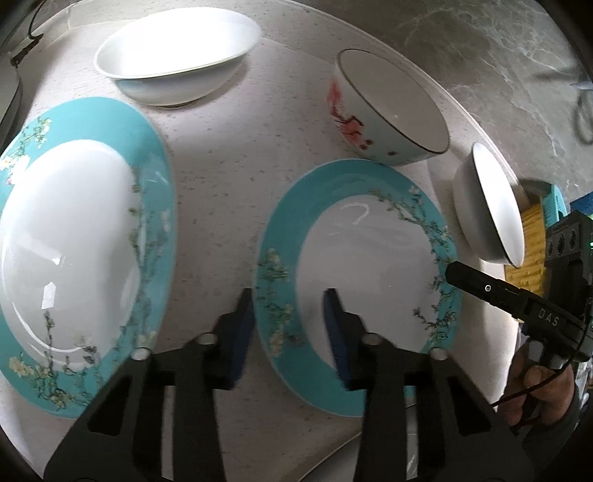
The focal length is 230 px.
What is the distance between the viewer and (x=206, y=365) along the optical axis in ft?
0.223

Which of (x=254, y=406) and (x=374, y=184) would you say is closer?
(x=254, y=406)

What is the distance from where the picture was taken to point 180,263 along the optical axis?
13.8cm

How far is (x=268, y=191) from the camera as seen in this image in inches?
6.75

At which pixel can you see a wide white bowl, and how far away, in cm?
[178, 56], 18.3 cm

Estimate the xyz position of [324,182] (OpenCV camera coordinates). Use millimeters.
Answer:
(28, -44, 176)

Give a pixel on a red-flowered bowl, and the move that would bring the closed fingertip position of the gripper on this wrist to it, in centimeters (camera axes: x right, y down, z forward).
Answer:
(389, 111), offset (12.9, -19.8, 11.2)

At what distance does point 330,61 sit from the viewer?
9.75 inches

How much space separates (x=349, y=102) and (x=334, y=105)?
0.085 feet

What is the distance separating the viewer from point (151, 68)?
16.8 centimetres

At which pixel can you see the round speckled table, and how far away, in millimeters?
[241, 156], 172 millimeters

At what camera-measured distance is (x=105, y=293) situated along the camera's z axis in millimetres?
113

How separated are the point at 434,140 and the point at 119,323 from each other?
1.032ft

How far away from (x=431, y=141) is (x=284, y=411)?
0.278 m

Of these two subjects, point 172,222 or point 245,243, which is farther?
point 245,243

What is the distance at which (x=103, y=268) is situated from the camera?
116 mm

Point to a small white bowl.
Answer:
(489, 215)

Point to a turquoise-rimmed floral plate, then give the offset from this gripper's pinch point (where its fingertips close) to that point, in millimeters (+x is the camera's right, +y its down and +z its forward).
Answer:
(371, 260), offset (68, -17, 53)

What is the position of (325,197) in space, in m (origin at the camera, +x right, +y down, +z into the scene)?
(0.028, -0.033, 0.178)

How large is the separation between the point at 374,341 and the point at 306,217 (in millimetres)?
107

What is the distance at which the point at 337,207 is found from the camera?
0.186 m
